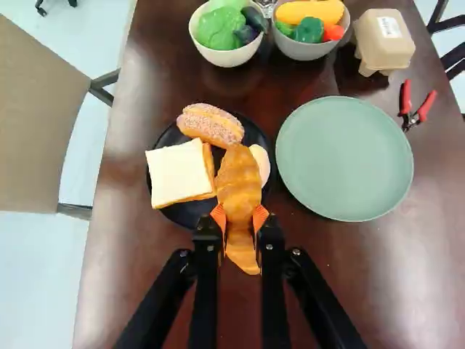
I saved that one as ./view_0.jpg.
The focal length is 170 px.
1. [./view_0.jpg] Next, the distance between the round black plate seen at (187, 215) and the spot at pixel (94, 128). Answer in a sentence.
The distance separating the round black plate seen at (187, 215) and the spot at pixel (94, 128) is roughly 1448 mm.
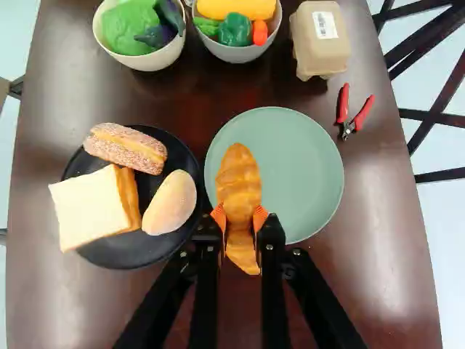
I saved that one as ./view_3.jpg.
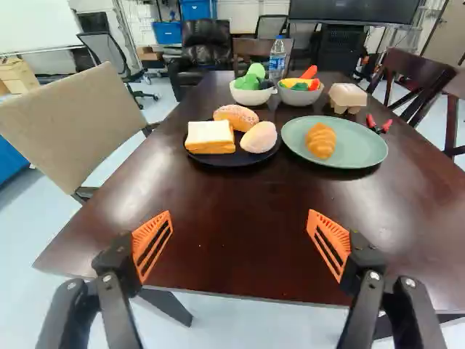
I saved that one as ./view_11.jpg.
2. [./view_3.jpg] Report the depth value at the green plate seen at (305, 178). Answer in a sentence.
The green plate seen at (305, 178) is at a depth of 333 mm.
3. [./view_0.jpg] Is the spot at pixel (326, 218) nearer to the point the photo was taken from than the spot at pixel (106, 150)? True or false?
True
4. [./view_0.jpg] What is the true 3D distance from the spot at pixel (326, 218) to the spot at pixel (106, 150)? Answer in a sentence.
The distance from the spot at pixel (326, 218) to the spot at pixel (106, 150) is 483 mm.
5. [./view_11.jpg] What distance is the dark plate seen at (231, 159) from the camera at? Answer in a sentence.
The camera depth at the dark plate seen at (231, 159) is 397 mm.
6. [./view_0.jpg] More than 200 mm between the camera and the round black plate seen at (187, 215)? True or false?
True
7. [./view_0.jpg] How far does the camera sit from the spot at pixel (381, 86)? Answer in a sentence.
The camera sees the spot at pixel (381, 86) at a depth of 386 mm.
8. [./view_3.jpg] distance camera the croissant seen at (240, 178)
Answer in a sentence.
The croissant seen at (240, 178) appears at a camera distance of 171 mm.
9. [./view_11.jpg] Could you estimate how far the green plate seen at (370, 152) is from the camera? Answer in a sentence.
The distance between the lens and the green plate seen at (370, 152) is 419 mm.
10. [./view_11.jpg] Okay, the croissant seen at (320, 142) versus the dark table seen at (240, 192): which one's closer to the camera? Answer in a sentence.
Comparing the croissant seen at (320, 142) and the dark table seen at (240, 192), the smaller distance from the camera belongs to the dark table.
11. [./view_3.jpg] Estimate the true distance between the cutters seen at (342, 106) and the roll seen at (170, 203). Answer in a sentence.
The segment joining the cutters seen at (342, 106) and the roll seen at (170, 203) has a length of 378 mm.
